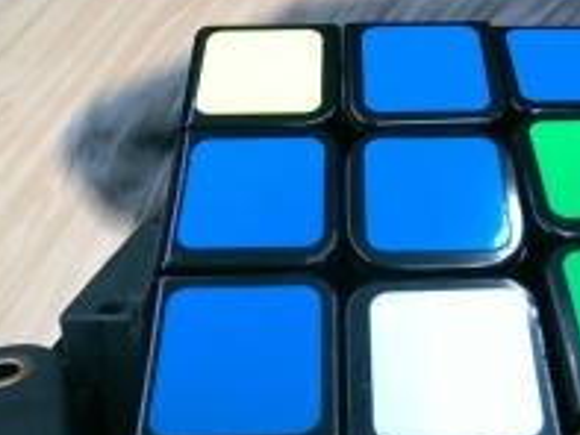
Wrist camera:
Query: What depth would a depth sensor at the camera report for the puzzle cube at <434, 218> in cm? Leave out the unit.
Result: 8
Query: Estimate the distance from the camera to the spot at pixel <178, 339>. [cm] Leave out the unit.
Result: 7
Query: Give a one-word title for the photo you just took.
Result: Cube
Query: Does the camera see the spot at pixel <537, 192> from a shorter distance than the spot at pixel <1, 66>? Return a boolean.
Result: true
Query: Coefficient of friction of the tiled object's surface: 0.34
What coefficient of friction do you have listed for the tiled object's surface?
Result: 0.34
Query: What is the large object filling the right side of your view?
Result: It is a puzzle cube with coloured square tiles.
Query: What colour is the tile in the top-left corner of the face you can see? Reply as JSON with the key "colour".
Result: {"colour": "pale yellow"}
